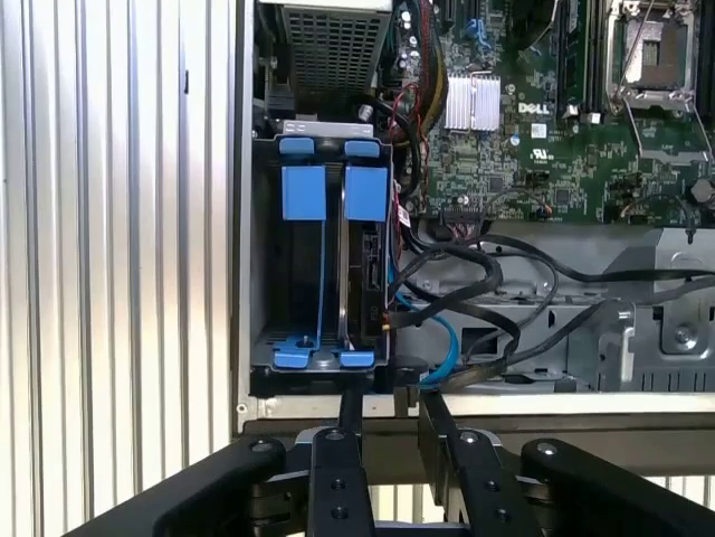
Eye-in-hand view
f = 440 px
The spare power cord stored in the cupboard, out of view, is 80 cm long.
Give an estimate of the distance between the spot at (368,274) and point (488,335). Report lengths in cm. Digits only.

10

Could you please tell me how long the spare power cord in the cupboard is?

The spare power cord is 80 cm long.

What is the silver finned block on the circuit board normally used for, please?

Drawing heat away from a chip

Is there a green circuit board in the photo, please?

Yes, there is.

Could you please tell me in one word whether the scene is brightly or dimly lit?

Brightly

